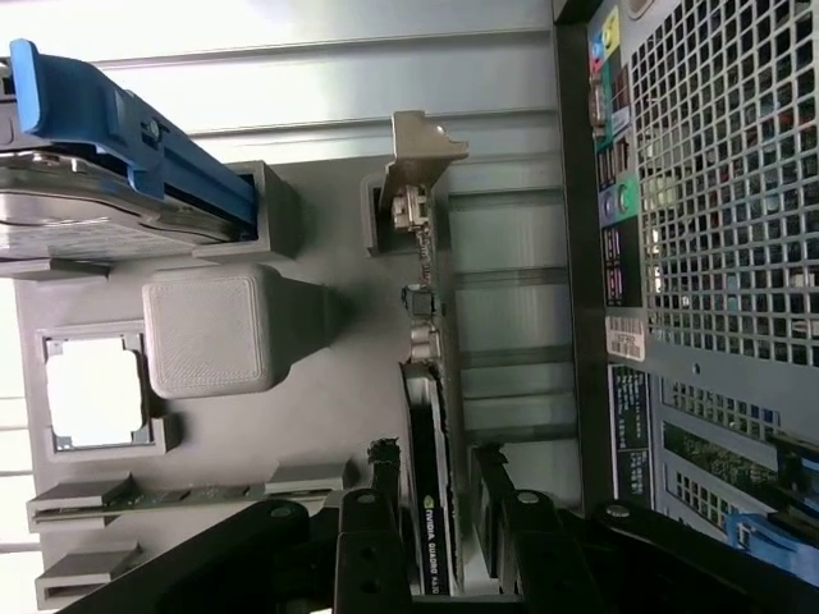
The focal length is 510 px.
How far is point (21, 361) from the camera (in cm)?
26.0
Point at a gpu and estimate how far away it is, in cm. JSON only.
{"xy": [429, 409], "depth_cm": 17.5}
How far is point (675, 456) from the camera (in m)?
0.22
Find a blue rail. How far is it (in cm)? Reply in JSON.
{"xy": [142, 128], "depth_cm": 12.0}
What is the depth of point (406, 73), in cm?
25.1
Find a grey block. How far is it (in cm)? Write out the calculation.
Position in the image: (211, 333)
Opposite edges: (241, 265), (252, 391)
Span in pixels = √((252 − 241)² + (391 − 265)²) = 126 px
True span ≈ 2.8 cm
Depth = focal length × true span / span in pixels = 510 × 2.8 / 126 = 11.3 cm
